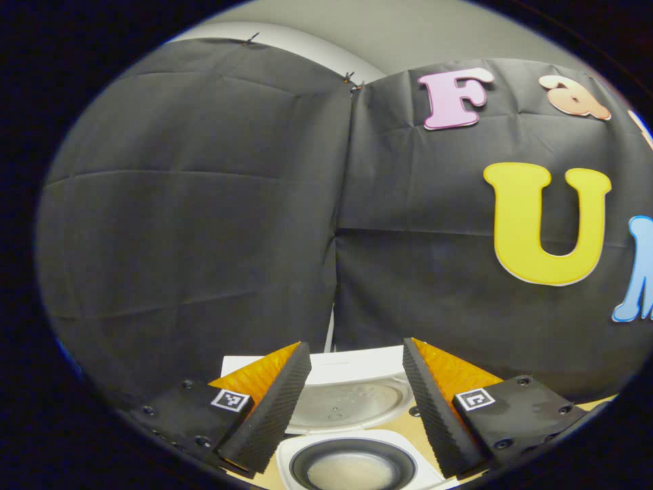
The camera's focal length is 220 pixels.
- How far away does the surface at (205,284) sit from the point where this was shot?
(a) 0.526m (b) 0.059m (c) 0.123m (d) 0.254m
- (a)
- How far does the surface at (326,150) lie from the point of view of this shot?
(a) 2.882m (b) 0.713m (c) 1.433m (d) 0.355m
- (b)
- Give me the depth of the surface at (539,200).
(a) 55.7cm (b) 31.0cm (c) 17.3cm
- (b)
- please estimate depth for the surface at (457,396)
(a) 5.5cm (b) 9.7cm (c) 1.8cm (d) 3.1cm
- (a)
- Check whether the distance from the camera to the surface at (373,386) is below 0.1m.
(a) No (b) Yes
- (a)
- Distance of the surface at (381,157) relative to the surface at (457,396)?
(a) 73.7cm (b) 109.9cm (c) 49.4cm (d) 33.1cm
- (a)
